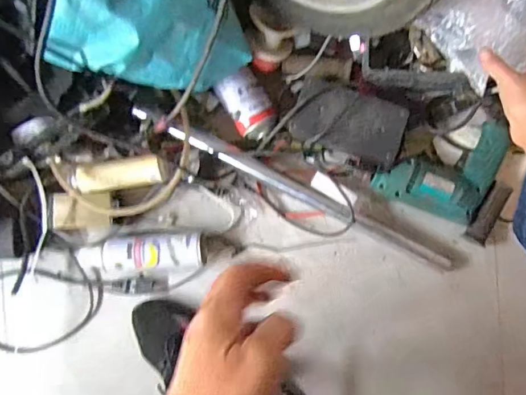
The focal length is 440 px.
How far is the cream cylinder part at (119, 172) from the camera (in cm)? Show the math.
Edges: (70, 182), (166, 168)
Physical span ≈ 14.3 cm
Apparent span = √((166 − 70)² + (182 − 168)²) = 97 px
Distance from the camera = focal length × physical span ÷ apparent span = 440 × 14.3 ÷ 97 = 64.9 cm
